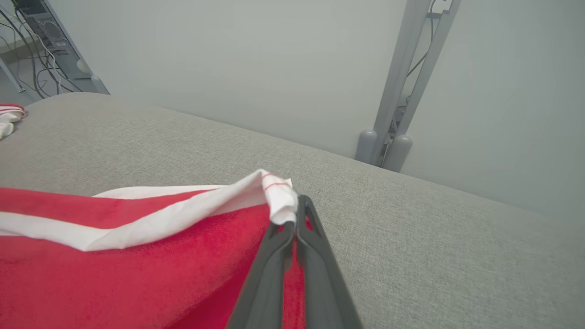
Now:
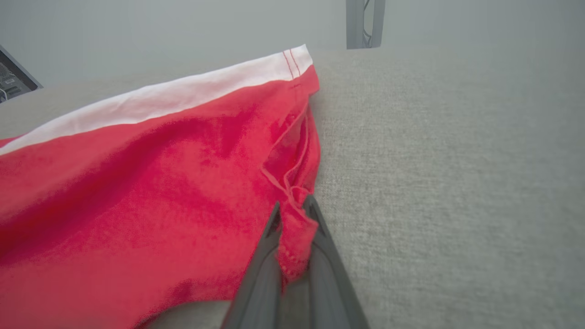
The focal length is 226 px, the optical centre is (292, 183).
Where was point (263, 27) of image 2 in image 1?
[316, 92]
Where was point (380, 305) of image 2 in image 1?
out of view
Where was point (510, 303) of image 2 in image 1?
out of view
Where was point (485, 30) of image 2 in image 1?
[528, 157]
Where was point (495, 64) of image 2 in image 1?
[511, 282]
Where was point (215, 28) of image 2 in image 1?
[271, 79]
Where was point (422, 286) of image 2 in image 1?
out of view
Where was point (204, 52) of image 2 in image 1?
[255, 94]
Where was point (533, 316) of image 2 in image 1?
out of view
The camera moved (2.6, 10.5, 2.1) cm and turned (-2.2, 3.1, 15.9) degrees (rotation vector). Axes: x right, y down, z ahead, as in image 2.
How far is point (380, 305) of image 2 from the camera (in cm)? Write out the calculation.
In image 1: out of view, so can't triangulate
Depth ≈ 7.3 cm
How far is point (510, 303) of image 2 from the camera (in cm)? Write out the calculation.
In image 1: out of view, so can't triangulate
Depth ≈ 6.7 cm
